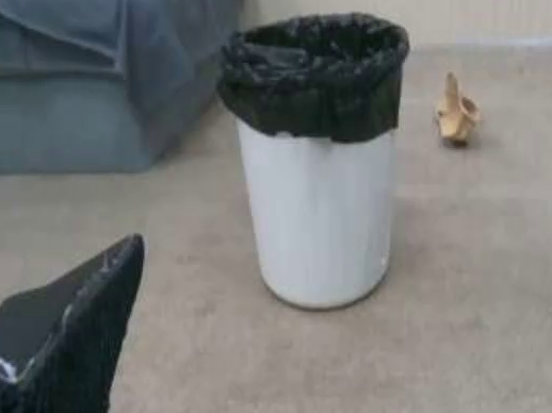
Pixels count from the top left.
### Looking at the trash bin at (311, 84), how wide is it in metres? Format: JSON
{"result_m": 0.199}

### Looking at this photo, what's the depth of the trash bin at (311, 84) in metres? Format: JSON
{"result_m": 0.578}

